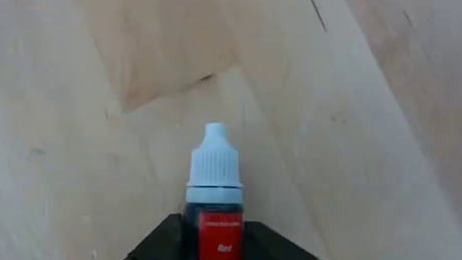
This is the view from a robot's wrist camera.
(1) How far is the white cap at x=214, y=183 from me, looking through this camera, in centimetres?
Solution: 9.6 cm
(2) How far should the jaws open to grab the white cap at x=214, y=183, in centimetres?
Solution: 1.4 cm
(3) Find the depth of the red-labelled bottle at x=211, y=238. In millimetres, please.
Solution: 92 mm
